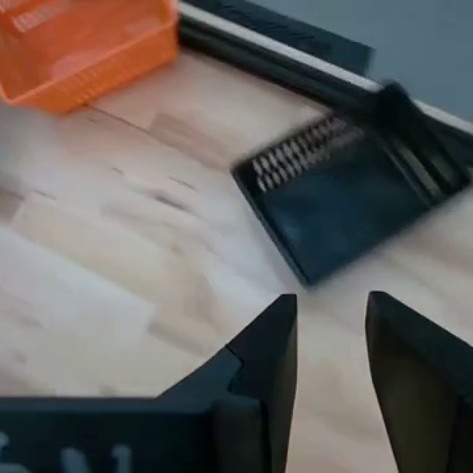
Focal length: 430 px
[request] What's the black basket at (342, 184)'s width?
[reply] 0.161 m
[request] Let me know the depth of the orange basket at (67, 47).
[reply] 0.406 m
